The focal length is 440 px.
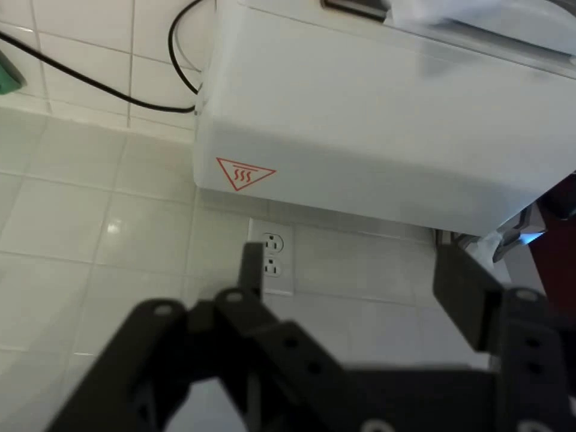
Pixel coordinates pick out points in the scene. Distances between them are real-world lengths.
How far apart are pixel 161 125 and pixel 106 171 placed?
0.352 feet

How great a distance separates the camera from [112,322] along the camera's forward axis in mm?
506

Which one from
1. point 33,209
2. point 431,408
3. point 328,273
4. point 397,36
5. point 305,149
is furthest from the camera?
point 328,273

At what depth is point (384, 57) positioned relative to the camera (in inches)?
12.33

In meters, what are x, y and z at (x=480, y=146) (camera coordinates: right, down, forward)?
(0.169, -0.061, 0.394)

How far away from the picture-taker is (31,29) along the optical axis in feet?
1.71

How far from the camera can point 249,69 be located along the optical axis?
0.32m

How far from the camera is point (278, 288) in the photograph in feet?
1.97

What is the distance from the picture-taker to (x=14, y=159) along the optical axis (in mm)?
581

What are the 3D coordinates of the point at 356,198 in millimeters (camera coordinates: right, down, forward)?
(71, -18, 461)

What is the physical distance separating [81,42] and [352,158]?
377mm

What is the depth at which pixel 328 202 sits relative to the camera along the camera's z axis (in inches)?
18.37

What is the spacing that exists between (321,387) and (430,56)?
28.8cm

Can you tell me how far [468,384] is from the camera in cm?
9.2

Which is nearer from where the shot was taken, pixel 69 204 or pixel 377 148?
pixel 377 148

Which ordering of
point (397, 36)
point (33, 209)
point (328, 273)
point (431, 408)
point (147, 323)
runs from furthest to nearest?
point (328, 273)
point (33, 209)
point (397, 36)
point (147, 323)
point (431, 408)

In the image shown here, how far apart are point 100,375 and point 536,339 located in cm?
9.3

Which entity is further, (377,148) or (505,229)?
(505,229)

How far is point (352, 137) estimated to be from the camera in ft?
1.25

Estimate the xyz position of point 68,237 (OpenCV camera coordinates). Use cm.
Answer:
(-27.7, 2.8, 54.4)

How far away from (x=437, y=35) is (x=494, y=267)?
55.8 centimetres

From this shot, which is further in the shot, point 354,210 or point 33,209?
point 33,209

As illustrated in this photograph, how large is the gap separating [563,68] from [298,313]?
1.315ft
